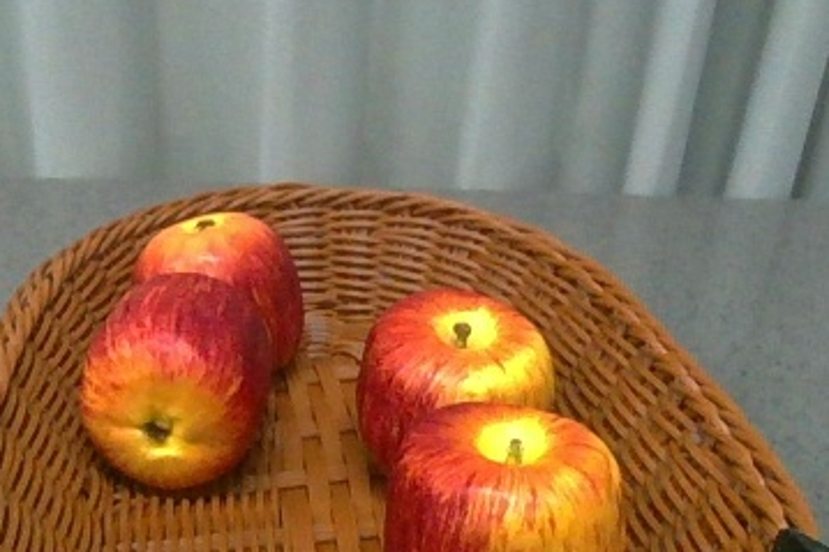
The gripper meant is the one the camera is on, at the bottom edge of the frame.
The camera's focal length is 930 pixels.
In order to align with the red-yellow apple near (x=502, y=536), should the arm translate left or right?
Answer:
Right.
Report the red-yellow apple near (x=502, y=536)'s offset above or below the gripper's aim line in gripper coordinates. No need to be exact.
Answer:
Down by 0.09 meters.
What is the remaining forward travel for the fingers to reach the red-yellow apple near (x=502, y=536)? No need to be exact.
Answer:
~0.10 meters.
